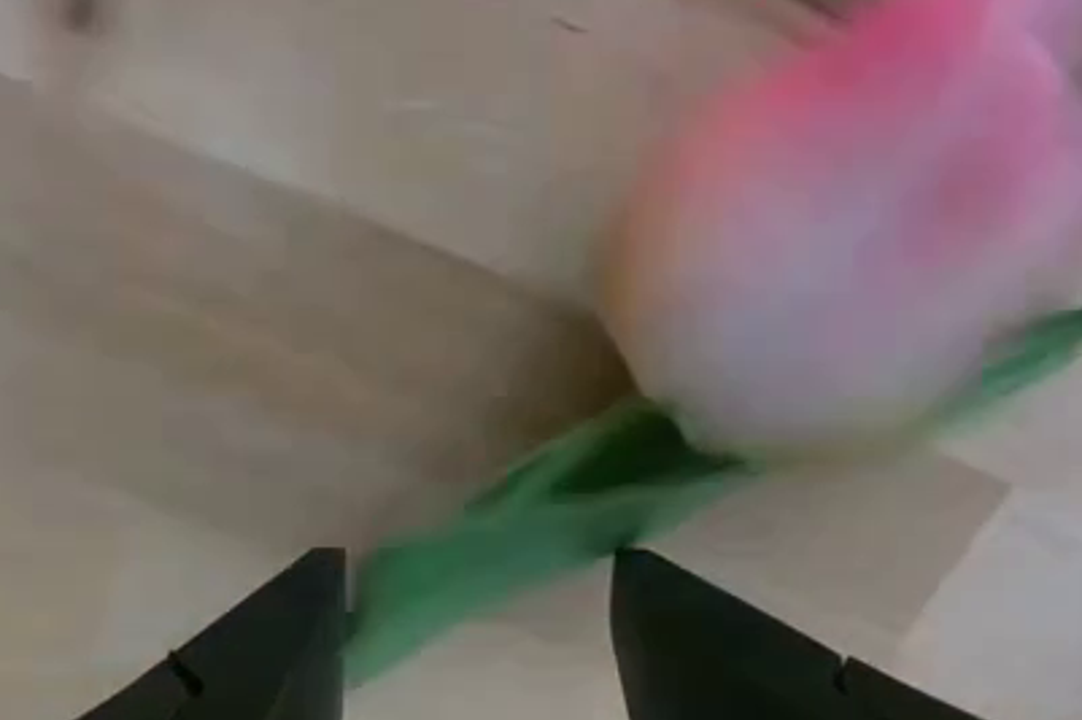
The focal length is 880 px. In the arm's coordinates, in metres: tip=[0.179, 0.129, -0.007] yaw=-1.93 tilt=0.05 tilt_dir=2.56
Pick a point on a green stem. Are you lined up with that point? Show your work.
Green stem: pixel (487, 548)
Going straight down, the gripper lands at: (496, 559)
Error right in the picture ≈ -0.002 m
Error up in the picture ≈ 0.002 m
Picture right, in the arm's axes = (cos(yaw), sin(yaw)) = (cos(-1.93), sin(-1.93)) = (-0.352, -0.936)
Picture up, in the arm's axes = (-sin(yaw), cos(yaw)) = (0.936, -0.352)
Move = error right × picture right + error up × picture up = -0.002 × (-0.352, -0.936) + 0.002 × (0.936, -0.352) = (0.003, 0.001) m
New position = tip + move = (0.179, 0.129) + (0.003, 0.001) = (0.182, 0.130) m
Distance to move = √(0.003² + 0.001²) = 0.003 m
Lined up (within 0.02 m)? 0.003 < 0.02, so yes
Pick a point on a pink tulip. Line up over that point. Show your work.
Pink tulip: pixel (897, 222)
Going straight down, the gripper lands at: (496, 559)
Error right in the picture ≈ 0.035 m
Error up in the picture ≈ 0.046 m
Picture right, in the arm's axes = (cos(yaw), sin(yaw)) = (cos(-1.93), sin(-1.93)) = (-0.352, -0.936)
Picture up, in the arm's axes = (-sin(yaw), cos(yaw)) = (0.936, -0.352)
Move = error right × picture right + error up × picture up = 0.035 × (-0.352, -0.936) + 0.046 × (0.936, -0.352) = (0.031, -0.049) m
New position = tip + move = (0.179, 0.129) + (0.031, -0.049) = (0.210, 0.080) m
Distance to move = √(0.031² + (-0.049)²) = 0.058 m
Lined up before the move (within 0.02 m)? 0.058 ≥ 0.02, so no
